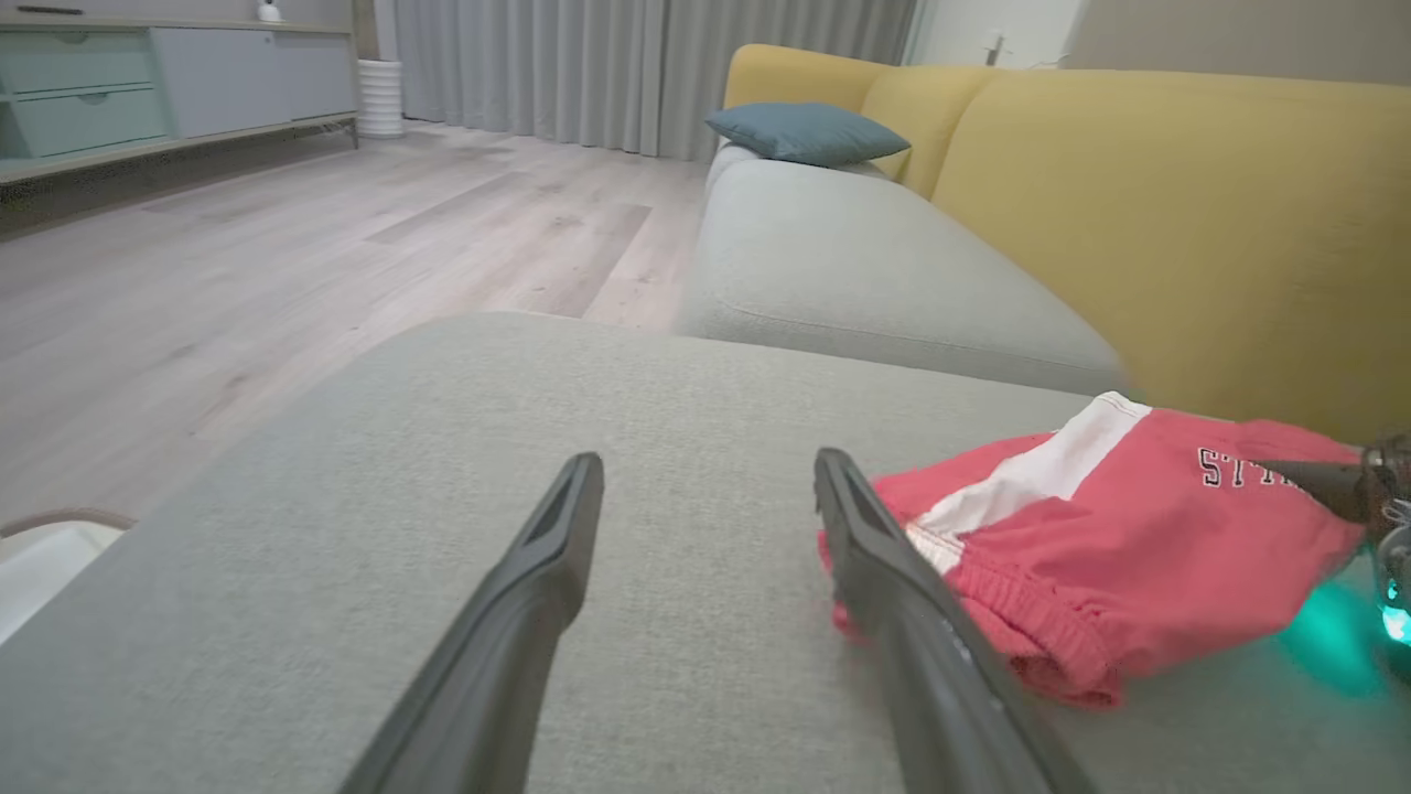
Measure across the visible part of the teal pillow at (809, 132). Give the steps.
Actual size: about 64.2 cm
Endpoints: (708, 117), (906, 148)
Size in pixels = sqrt((906 - 708)^2 + (148 - 117)^2) = 200 px
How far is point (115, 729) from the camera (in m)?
0.167
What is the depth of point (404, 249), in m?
1.534
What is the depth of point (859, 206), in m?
1.069
